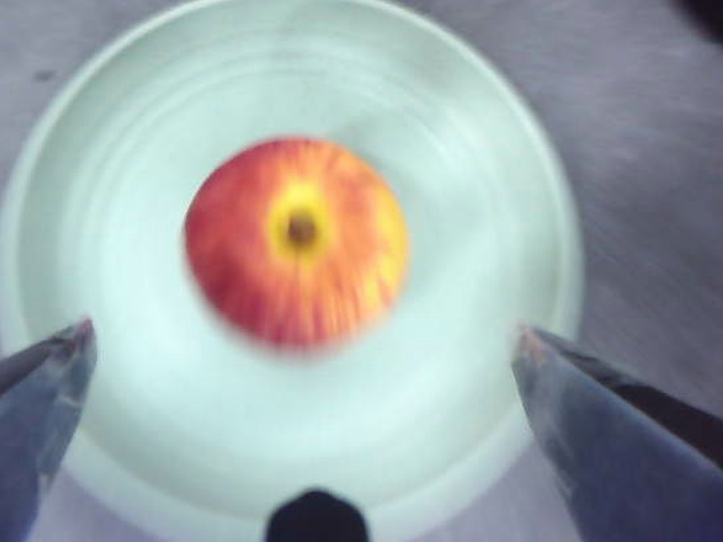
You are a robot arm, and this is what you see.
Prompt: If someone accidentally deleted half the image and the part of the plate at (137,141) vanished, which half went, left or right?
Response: left

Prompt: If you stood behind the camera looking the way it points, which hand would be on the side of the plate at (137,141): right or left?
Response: left

